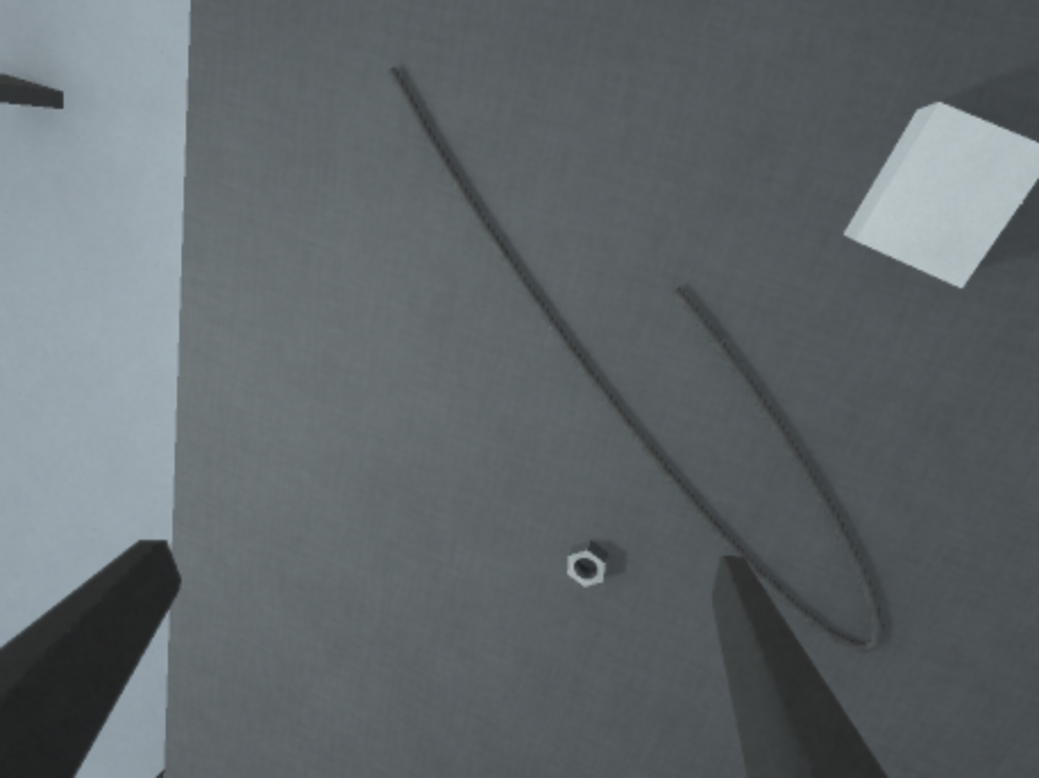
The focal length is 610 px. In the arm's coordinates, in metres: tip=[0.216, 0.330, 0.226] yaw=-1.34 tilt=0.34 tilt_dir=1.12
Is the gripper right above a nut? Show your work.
Nut: at (588, 572)
Going straight down, the gripper lands at: (618, 333)
Gap right in the image ≈ -0.007 m
Gap up in the image ≈ -0.109 m
Image right, in the arm's axes = (cos(yaw), sin(yaw)) = (cos(-1.34), sin(-1.34)) = (0.229, -0.973)
Image up, in the arm's axes = (-sin(yaw), cos(yaw)) = (0.973, 0.229)
Move = gap right × image right + gap up × image up = -0.007 × (0.229, -0.973) + (-0.109) × (0.973, 0.229) = (-0.108, -0.018) m
Goal = tip + move = (0.216, 0.330) + (-0.108, -0.018) = (0.108, 0.312) m
Length of the move = √((-0.108)² + (-0.018)²) = 0.109 m
Lined up (within 0.02 m)? 0.109 ≥ 0.02, so no
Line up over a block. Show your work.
Block: at (947, 191)
Going straight down, the gripper lands at: (618, 333)
Gap right in the image ≈ 0.098 m
Gap up in the image ≈ 0.058 m
Image right, in the arm's axes = (cos(yaw), sin(yaw)) = (cos(-1.34), sin(-1.34)) = (0.229, -0.973)
Image up, in the arm's axes = (-sin(yaw), cos(yaw)) = (0.973, 0.229)
Move = gap right × image right + gap up × image up = 0.098 × (0.229, -0.973) + 0.058 × (0.973, 0.229) = (0.079, -0.082) m
Goal = tip + move = (0.216, 0.330) + (0.079, -0.082) = (0.295, 0.248) m
Length of the move = √(0.079² + (-0.082)²) = 0.114 m
Already lined up (within 0.02 m)? 0.114 ≥ 0.02, so no
